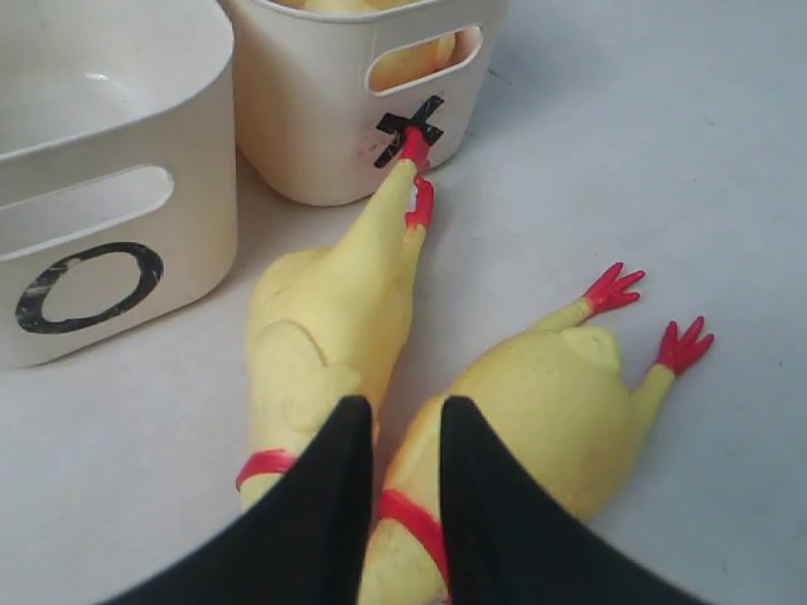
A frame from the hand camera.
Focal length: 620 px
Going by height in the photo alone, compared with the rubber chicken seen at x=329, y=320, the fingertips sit lower.
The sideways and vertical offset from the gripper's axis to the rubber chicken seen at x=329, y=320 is 3.2 cm to the left and 3.6 cm down.
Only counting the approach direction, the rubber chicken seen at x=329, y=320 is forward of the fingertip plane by 13.3 cm.
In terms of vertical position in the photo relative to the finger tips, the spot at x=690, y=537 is further down.
